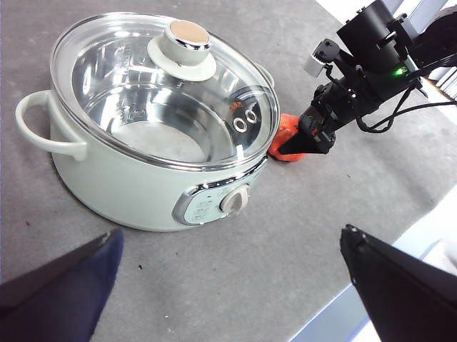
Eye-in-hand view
1. 20 inches wide hole, the pot at (164,115) pass or not
yes
2. 0.6 inches wide hole, the knob at (235,199) pass or not
no
3. Need the lid at (153,85)'s length. In inches, please.
9.6
